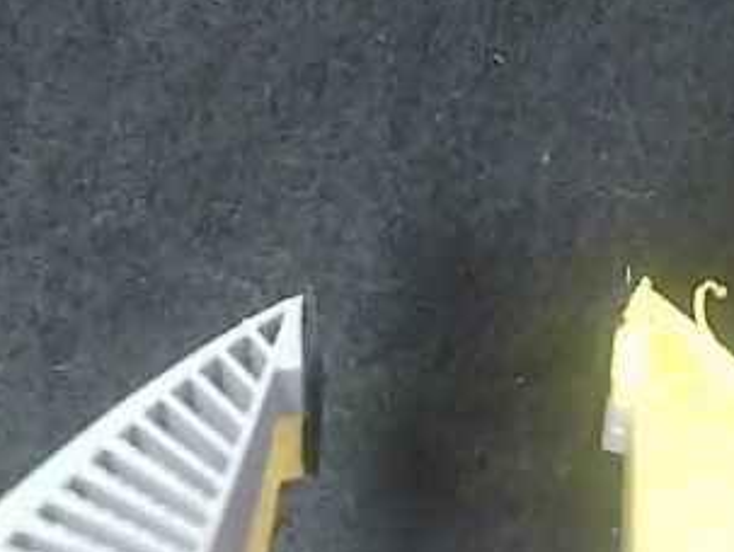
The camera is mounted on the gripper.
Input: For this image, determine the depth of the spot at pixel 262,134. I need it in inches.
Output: 5.8
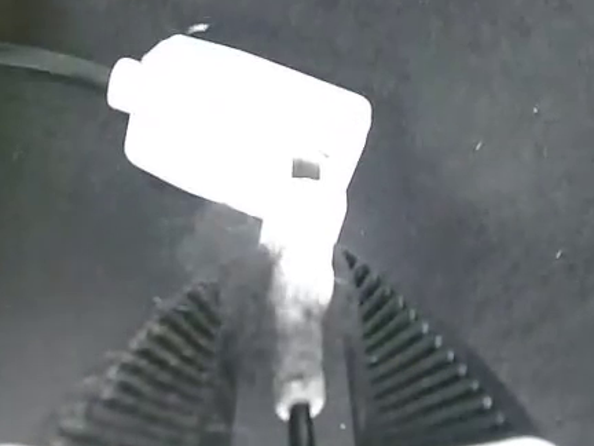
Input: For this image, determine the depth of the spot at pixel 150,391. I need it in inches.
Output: 3.7
